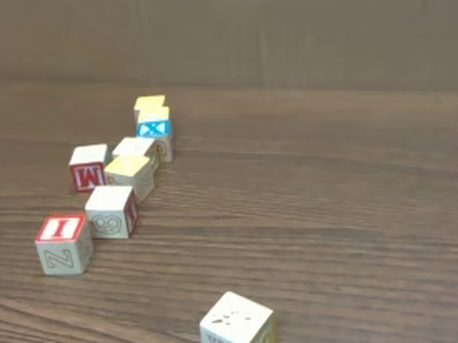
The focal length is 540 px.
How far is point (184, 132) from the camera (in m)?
0.569
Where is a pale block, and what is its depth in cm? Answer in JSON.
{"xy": [112, 202], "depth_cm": 40.7}
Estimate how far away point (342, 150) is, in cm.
49.9
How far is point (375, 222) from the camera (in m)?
0.401
